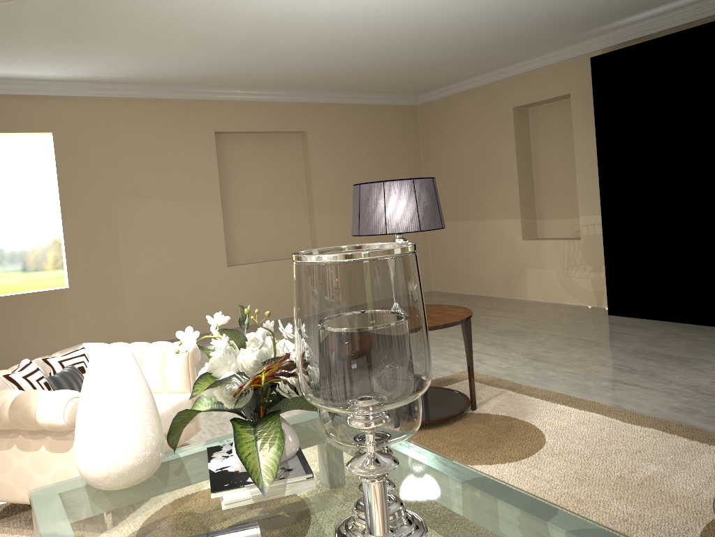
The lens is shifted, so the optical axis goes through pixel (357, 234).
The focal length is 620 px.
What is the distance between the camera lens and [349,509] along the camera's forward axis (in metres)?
5.73

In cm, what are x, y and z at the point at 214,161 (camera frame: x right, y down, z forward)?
(-141, -73, 606)

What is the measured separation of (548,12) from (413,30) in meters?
0.98

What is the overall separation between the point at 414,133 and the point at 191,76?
9.45ft

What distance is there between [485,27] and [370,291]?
4.16m

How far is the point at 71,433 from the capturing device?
6.68ft

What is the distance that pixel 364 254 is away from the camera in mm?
1053

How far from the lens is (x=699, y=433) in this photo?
259cm

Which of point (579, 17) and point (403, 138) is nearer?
point (579, 17)

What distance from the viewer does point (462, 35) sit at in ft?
16.1

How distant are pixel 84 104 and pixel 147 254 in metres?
1.43

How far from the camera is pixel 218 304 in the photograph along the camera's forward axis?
239 inches

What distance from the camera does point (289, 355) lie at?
1.60m

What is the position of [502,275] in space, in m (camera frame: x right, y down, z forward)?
(1.53, 0.42, 6.53)

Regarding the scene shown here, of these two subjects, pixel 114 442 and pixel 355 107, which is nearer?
pixel 114 442

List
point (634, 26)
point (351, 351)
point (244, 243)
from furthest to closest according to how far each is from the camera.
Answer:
point (244, 243), point (634, 26), point (351, 351)

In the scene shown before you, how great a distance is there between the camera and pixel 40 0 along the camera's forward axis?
3437 millimetres

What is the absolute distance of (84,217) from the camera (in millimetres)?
5418

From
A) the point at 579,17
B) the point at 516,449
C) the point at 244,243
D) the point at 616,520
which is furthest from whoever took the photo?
the point at 244,243

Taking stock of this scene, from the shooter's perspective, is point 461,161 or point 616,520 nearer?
point 616,520

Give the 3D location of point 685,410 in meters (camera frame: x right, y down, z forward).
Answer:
(1.53, 0.82, 2.88)

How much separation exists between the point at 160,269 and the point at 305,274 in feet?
16.4

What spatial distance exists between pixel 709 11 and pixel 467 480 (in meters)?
4.05
